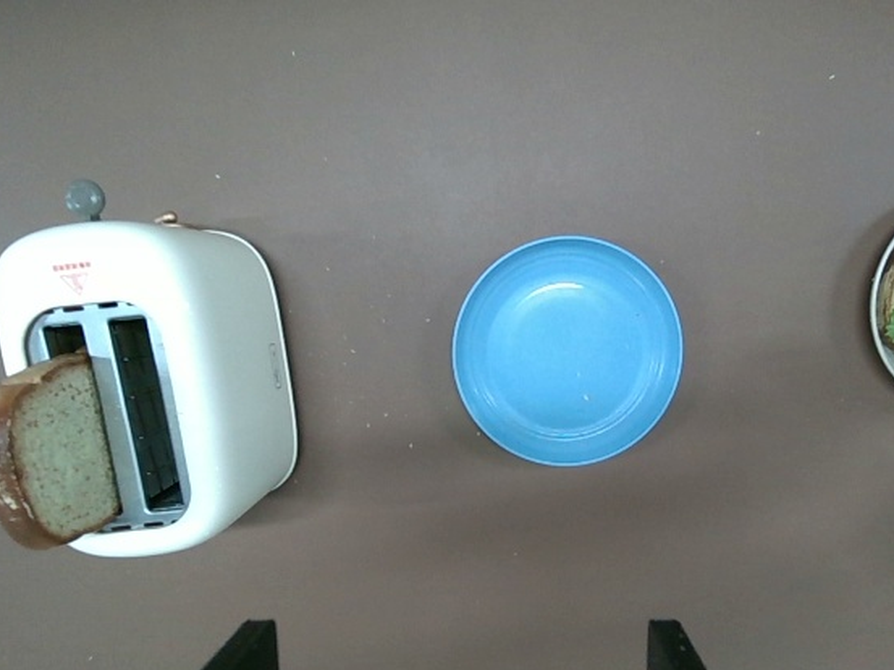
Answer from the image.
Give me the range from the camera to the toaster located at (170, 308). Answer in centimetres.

Somewhere near 39.3 centimetres.

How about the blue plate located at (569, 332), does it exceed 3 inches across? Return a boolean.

True

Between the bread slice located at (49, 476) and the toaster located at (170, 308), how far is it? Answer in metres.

My estimate is 0.120 metres.

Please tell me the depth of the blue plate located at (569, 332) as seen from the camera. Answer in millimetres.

Depth: 554 millimetres.

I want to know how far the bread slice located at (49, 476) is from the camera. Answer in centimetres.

It's 36.0 centimetres away.

